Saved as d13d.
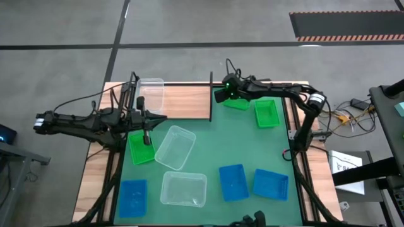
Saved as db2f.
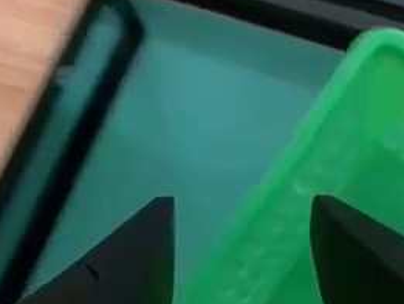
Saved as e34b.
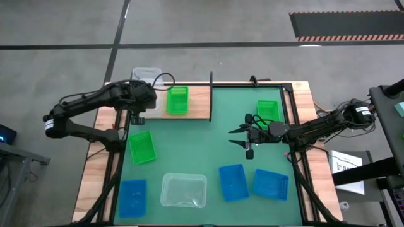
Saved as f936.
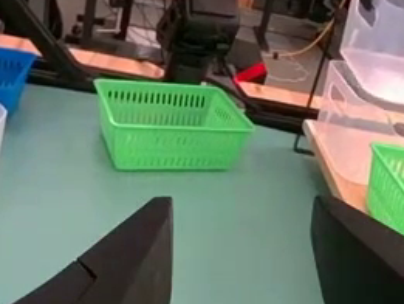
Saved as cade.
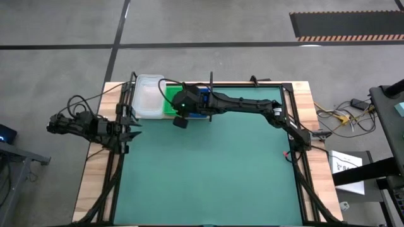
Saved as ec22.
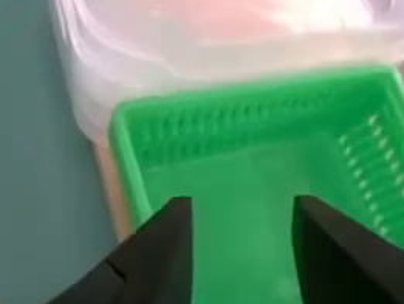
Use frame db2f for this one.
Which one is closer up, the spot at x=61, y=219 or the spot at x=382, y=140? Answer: The spot at x=382, y=140
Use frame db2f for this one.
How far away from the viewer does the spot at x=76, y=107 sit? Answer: 0.181 metres
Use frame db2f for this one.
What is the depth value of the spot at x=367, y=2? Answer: 0.179 metres
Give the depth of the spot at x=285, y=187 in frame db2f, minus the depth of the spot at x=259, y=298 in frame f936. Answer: -0.254 metres
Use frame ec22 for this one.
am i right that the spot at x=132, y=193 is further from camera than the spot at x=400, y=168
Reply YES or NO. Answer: NO
